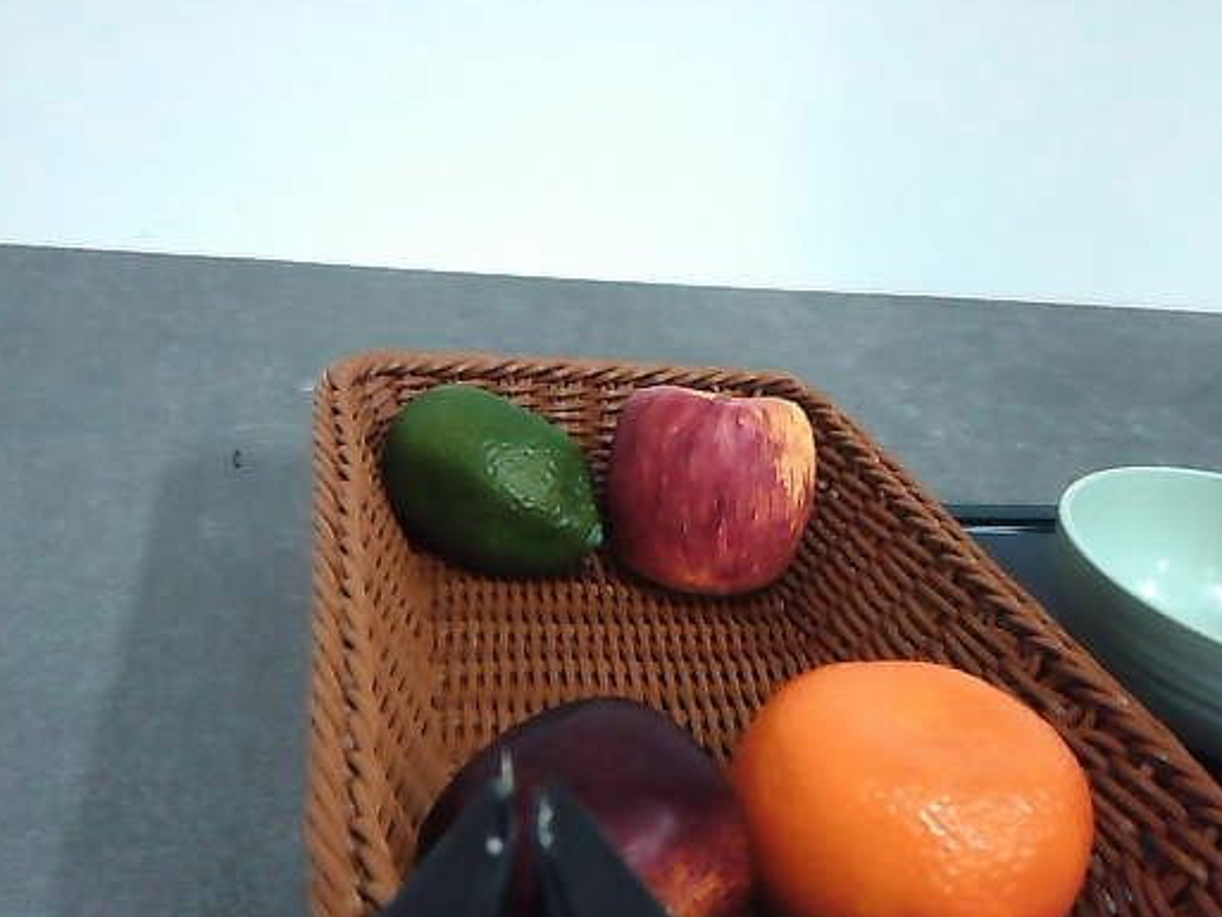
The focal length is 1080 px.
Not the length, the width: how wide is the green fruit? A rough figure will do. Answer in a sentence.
It measures about 56 mm.

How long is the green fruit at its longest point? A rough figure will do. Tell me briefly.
Probably 81 mm.

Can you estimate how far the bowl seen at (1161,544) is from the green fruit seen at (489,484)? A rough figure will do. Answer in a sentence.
It comes to 248 mm.

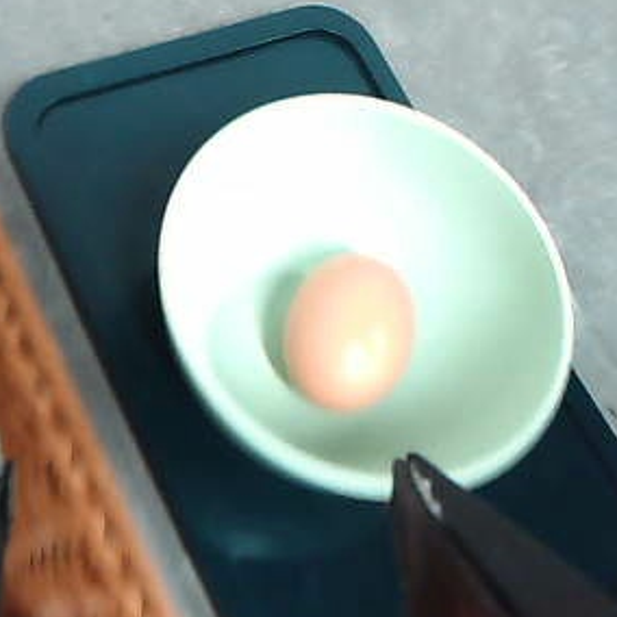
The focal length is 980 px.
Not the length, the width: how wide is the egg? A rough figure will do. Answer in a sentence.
It measures about 46 mm.

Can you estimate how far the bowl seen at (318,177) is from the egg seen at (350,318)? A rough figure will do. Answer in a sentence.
It comes to 52 mm.

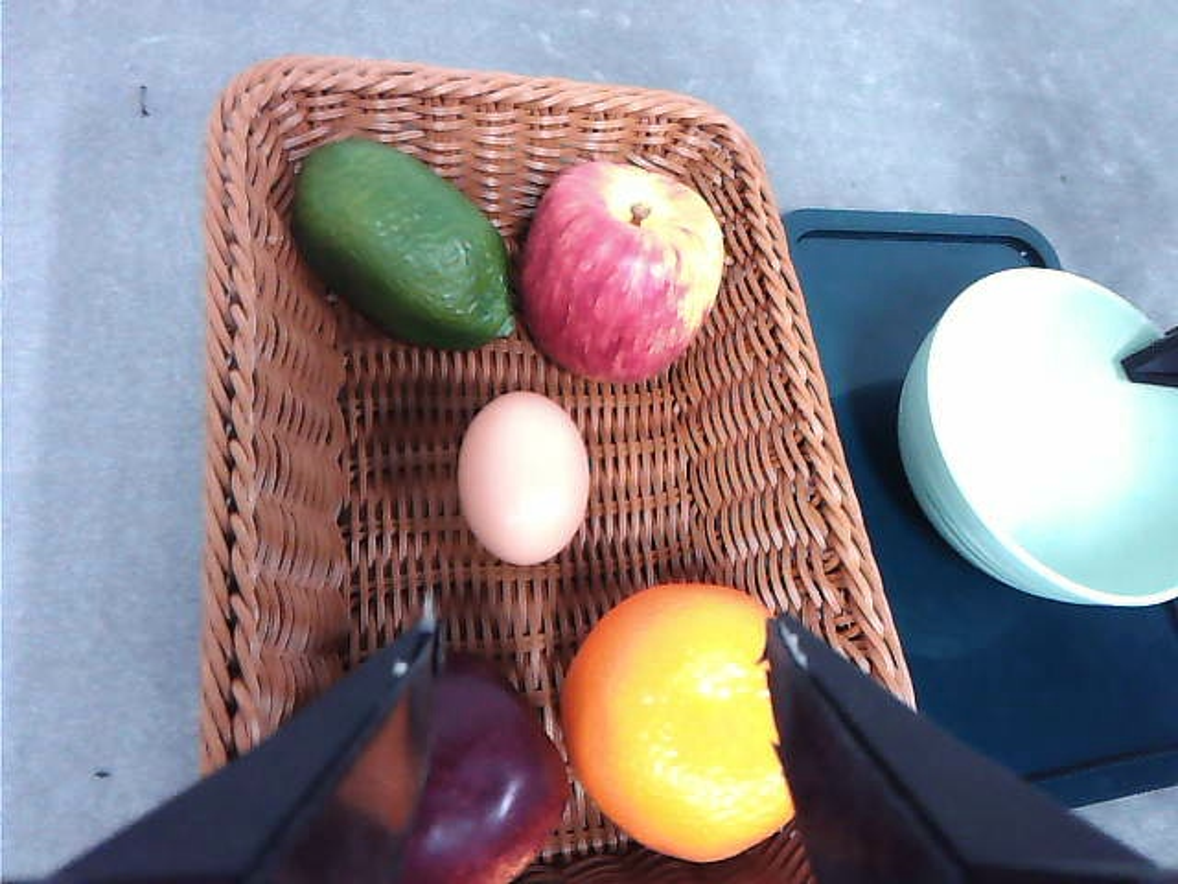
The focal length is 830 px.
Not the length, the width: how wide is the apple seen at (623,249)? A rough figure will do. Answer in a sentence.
It measures about 67 mm.

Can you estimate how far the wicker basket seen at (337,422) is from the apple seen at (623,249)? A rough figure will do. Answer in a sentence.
It comes to 116 mm.

